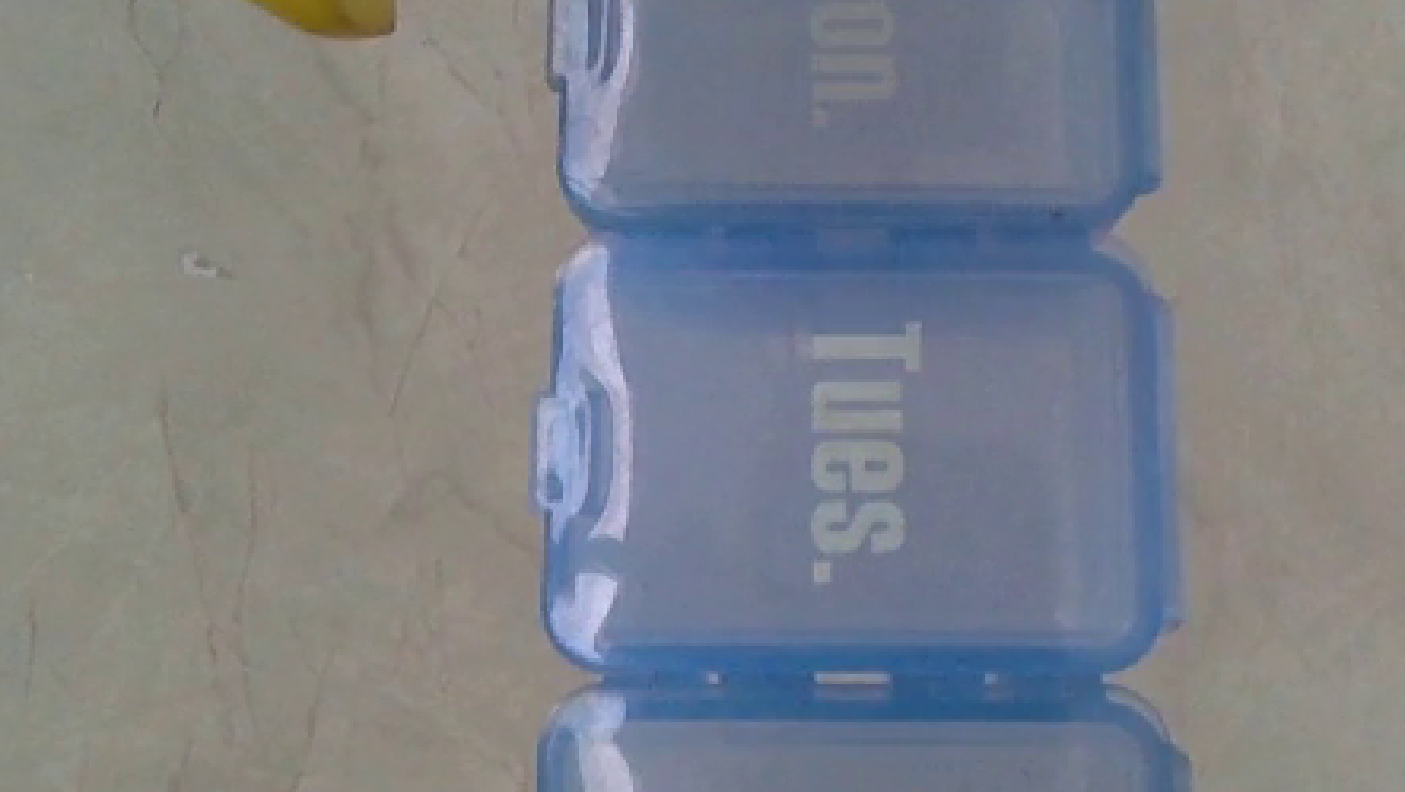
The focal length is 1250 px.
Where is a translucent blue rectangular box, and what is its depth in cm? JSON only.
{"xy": [885, 30], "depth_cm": 8.2}
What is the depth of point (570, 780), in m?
0.075
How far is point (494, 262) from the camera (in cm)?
31.7
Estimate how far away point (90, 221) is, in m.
0.281
